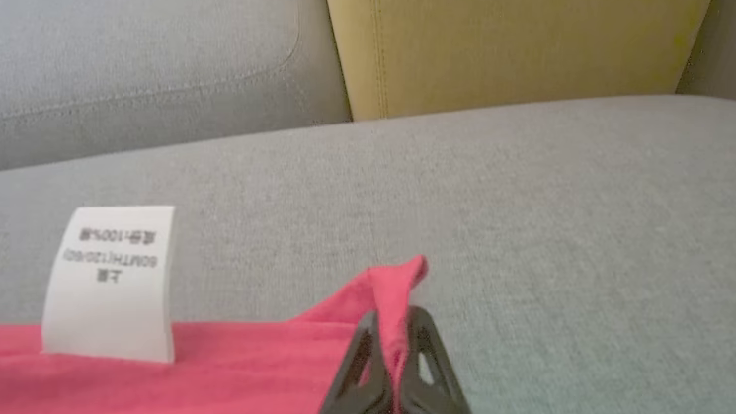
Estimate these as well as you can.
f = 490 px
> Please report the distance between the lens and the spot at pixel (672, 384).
15.2 centimetres
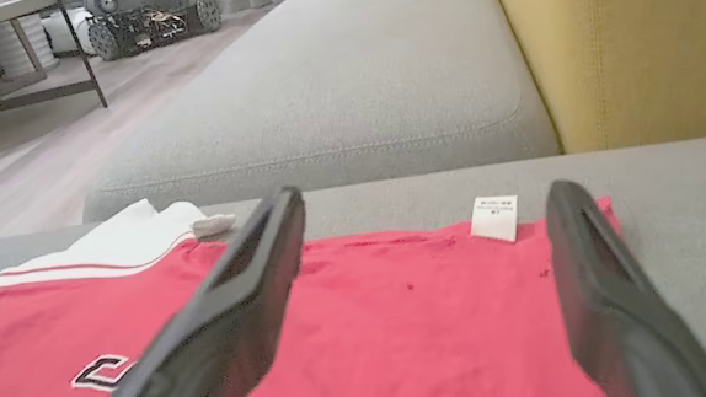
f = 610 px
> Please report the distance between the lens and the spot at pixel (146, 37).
331.8 centimetres
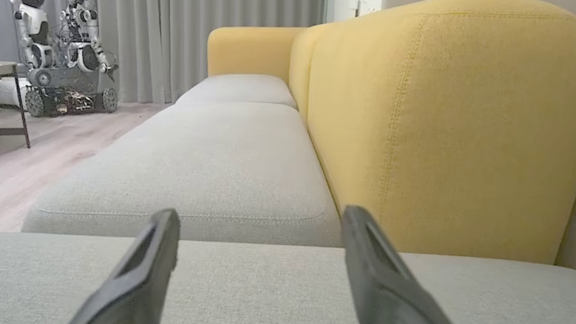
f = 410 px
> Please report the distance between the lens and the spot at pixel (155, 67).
373.4 centimetres
